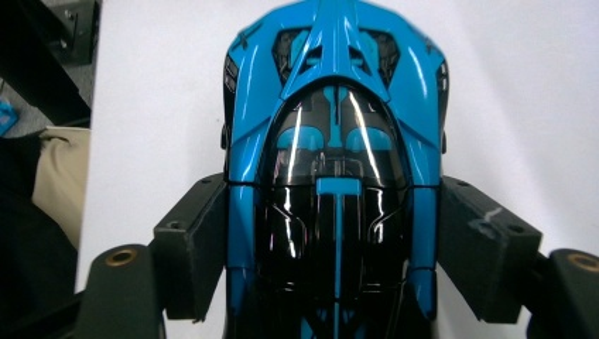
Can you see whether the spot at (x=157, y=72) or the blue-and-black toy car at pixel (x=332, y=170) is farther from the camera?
The spot at (x=157, y=72) is the farther one.
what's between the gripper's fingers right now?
a toy car
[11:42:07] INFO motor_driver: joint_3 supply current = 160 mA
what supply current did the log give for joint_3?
the log gave 160 mA for joint_3.
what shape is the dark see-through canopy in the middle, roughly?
a rounded teardrop or dome
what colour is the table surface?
the table surface is white.
